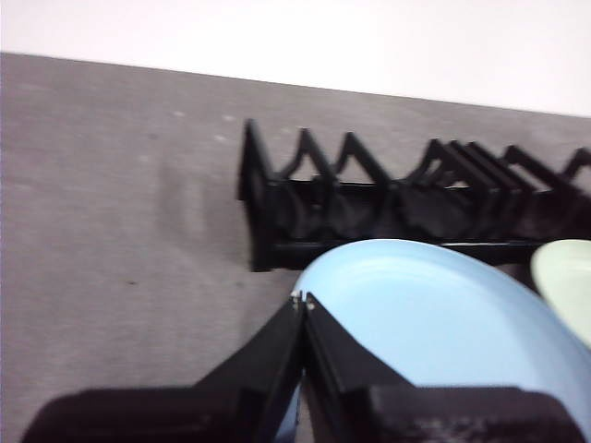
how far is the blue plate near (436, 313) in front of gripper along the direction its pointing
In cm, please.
Approx. 15.9 centimetres.
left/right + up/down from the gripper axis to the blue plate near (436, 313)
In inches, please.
Right: 4.0 inches, down: 4.1 inches.
